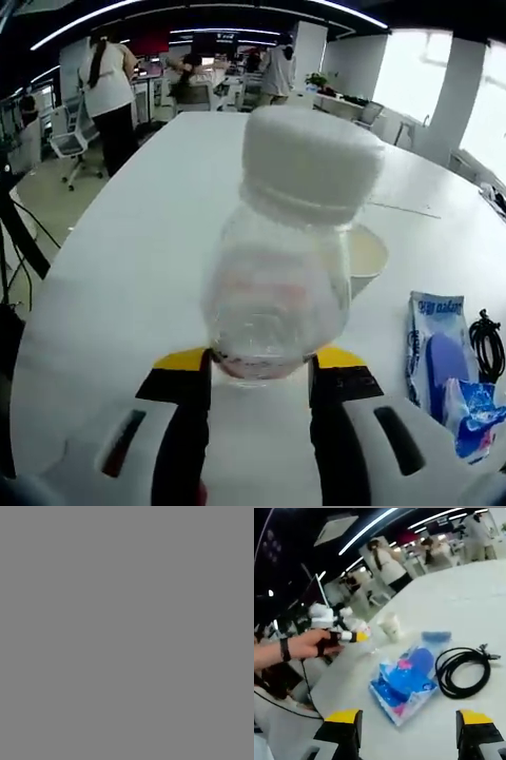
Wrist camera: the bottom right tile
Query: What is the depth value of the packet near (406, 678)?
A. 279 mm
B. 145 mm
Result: A
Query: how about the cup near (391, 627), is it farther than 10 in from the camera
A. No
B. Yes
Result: B
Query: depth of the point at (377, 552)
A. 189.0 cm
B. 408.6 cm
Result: A
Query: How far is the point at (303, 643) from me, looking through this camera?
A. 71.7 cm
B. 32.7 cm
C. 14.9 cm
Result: B
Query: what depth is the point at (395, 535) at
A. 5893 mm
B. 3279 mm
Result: B
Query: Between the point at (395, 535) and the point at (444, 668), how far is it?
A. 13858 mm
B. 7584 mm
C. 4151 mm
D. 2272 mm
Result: C
